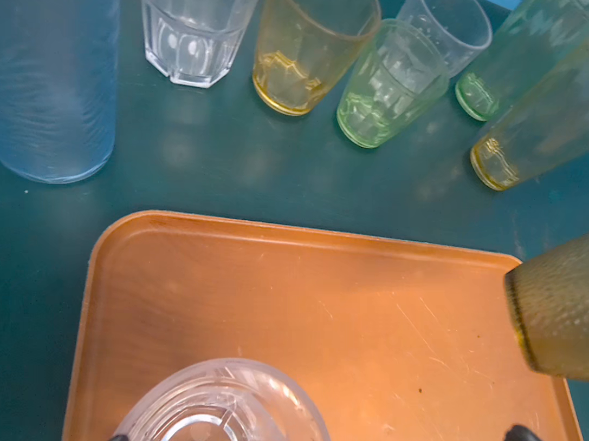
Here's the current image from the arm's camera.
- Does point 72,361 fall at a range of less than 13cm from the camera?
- No.
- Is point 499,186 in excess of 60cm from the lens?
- No.
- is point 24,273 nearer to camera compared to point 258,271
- Yes.
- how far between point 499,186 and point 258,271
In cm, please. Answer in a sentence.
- The straight-line distance between point 499,186 and point 258,271 is 29.0cm.
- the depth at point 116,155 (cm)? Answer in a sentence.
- Along the camera's viewing axis, point 116,155 is 24.9cm out.
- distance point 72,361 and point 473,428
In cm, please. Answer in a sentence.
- The distance of point 72,361 from point 473,428 is about 27.3cm.
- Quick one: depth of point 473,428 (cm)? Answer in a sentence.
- From the viewpoint of this photo, point 473,428 is 26.3cm away.
